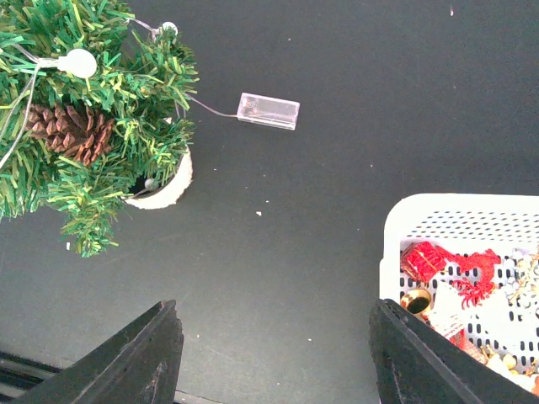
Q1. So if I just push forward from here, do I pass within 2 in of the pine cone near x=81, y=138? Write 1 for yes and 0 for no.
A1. 0

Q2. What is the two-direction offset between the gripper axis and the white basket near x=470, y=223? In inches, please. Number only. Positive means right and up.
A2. +8.0, -3.7

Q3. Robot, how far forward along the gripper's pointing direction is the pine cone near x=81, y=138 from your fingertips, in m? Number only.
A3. 0.125

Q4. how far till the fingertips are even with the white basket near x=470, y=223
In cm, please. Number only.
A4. 22.5

